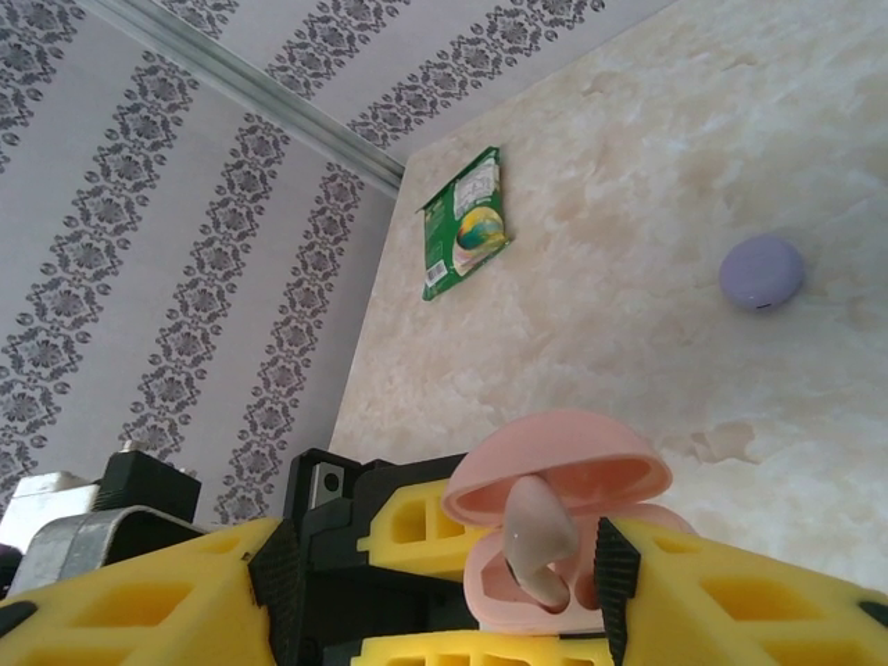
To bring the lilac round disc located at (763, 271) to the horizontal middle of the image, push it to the left.
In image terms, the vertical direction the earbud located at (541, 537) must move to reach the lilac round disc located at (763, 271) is up.
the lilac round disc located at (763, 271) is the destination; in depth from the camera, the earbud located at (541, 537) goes farther
